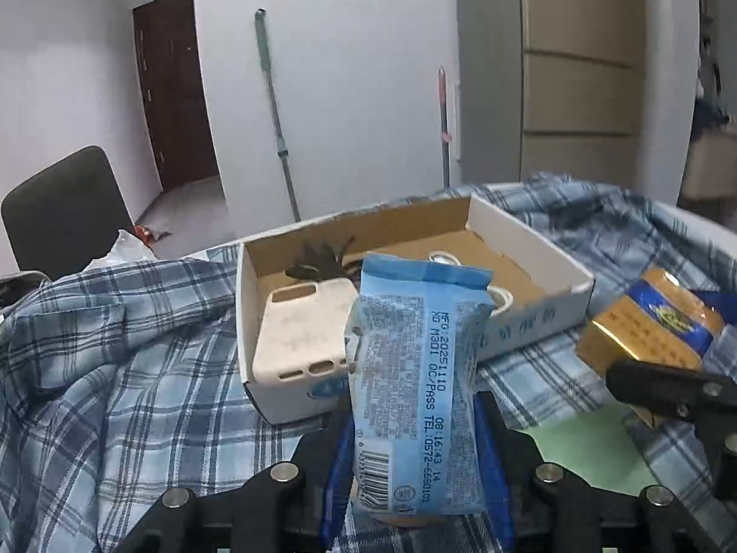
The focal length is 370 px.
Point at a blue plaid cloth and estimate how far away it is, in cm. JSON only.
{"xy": [104, 395], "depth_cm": 20.7}
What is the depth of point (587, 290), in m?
0.25
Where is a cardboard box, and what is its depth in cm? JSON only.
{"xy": [262, 263], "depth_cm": 33.0}
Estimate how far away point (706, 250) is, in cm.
28.7
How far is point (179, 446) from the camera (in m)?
0.19
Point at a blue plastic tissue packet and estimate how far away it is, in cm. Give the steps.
Pixel: (418, 318)
Endpoints: (349, 383), (472, 389)
Size in the image = sqrt((472 - 349)^2 + (389 - 383)^2) = 123 px
Physical size: about 3.6 cm
Distance from the camera = focal length * physical size / size in the image = 370 * 3.6 / 123 = 10.8 cm
